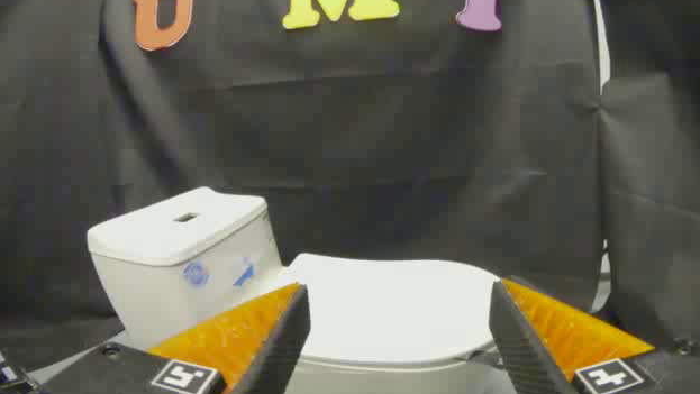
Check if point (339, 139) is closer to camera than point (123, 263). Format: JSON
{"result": false}
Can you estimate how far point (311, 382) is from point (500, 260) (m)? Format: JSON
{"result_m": 0.999}
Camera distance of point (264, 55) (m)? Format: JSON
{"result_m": 1.176}
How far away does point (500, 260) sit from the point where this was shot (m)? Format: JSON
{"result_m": 1.244}
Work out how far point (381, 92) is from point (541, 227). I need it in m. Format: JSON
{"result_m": 0.770}
